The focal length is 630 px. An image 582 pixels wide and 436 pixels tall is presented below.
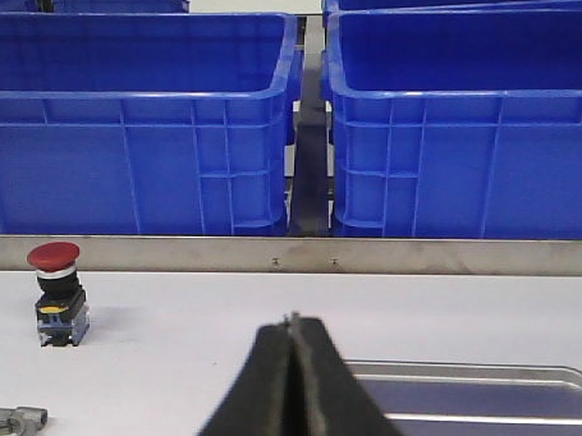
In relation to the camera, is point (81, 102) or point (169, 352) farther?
point (81, 102)

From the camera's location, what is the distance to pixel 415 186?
575mm

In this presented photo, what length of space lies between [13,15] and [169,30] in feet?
0.674

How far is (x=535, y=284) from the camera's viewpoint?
58.5 centimetres

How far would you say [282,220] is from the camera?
24.33 inches

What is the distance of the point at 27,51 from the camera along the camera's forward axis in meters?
0.834

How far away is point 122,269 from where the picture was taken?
0.622 m

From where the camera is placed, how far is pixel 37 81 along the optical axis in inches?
33.49

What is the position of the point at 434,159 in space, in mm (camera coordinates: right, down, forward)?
(127, -52, 561)

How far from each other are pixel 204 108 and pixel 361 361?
0.817 feet

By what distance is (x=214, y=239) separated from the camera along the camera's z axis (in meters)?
0.604

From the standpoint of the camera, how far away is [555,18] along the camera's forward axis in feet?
2.563

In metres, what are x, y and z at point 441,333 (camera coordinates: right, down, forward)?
(0.121, 0.092, 0.511)

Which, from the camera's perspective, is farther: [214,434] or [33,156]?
[33,156]

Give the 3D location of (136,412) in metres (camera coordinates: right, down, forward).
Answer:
(-0.104, 0.130, 0.427)

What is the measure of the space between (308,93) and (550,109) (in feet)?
1.646

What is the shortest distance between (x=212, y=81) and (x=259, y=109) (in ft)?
1.056

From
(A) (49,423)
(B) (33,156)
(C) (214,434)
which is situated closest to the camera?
(C) (214,434)

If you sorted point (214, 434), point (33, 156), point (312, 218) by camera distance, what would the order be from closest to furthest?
point (214, 434) → point (33, 156) → point (312, 218)

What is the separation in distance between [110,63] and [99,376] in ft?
1.650

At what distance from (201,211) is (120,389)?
20.0 cm

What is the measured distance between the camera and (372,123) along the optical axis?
21.47 inches

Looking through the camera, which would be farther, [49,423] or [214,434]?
[49,423]
